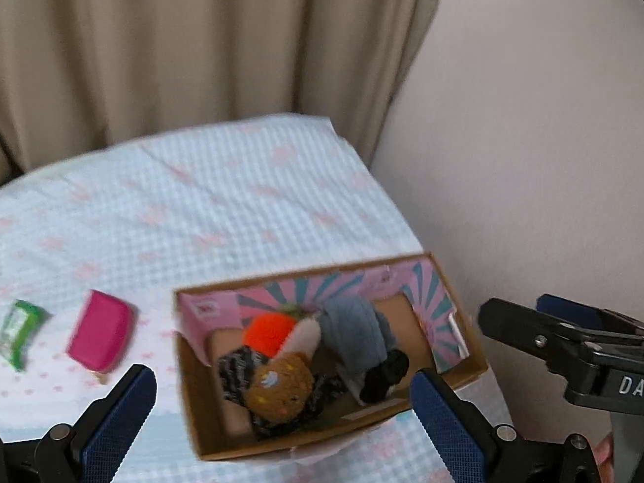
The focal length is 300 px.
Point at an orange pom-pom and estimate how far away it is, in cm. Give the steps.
Position in the image: (266, 327)
Opposite edges: (255, 351), (280, 312)
Size in pixels = √((280 - 255)² + (351 - 312)²) = 46 px
Physical size ≈ 4.7 cm
Distance = focal length × physical size / size in pixels = 300 × 4.7 / 46 = 30.7 cm
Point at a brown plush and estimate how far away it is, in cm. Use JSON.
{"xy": [279, 392], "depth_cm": 24.5}
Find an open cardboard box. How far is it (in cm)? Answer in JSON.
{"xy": [205, 418], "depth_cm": 24.0}
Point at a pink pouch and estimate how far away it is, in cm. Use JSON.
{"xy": [102, 336], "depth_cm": 28.5}
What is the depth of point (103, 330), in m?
0.288
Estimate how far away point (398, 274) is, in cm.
34.2
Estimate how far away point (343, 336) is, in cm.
30.3
